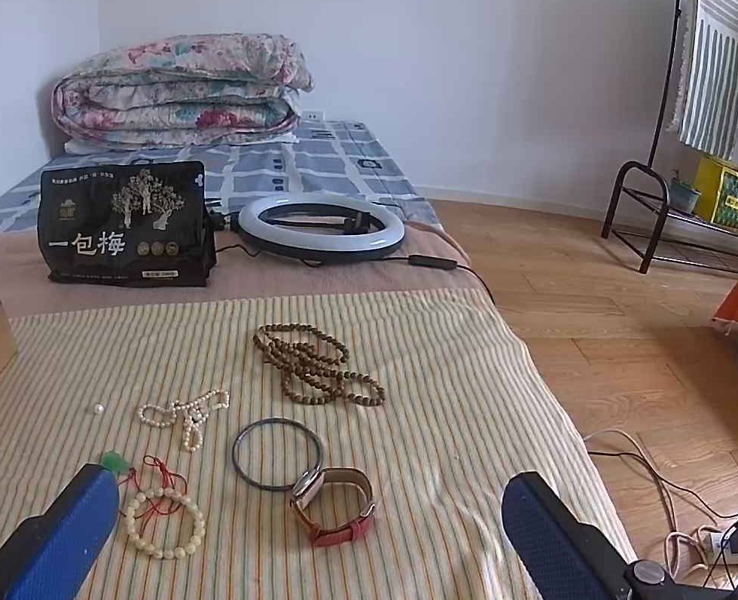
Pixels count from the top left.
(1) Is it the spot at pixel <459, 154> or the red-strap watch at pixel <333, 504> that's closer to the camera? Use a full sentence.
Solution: In the comparison between the spot at pixel <459, 154> and the red-strap watch at pixel <333, 504>, the closer to the camera is the red-strap watch at pixel <333, 504>.
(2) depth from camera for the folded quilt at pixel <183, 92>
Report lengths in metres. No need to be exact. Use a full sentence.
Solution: Along the camera's viewing axis, the folded quilt at pixel <183, 92> is 1.12 m out.
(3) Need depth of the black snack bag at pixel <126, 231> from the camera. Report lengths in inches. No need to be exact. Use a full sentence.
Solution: The depth of the black snack bag at pixel <126, 231> is 20 in.
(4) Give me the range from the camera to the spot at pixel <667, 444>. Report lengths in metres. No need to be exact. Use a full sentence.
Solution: The spot at pixel <667, 444> is at a depth of 0.85 m.
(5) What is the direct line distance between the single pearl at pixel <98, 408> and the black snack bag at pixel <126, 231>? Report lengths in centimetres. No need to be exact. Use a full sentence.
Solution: From the single pearl at pixel <98, 408> to the black snack bag at pixel <126, 231> it is 26 cm.
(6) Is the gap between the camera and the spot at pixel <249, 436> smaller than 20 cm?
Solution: nope
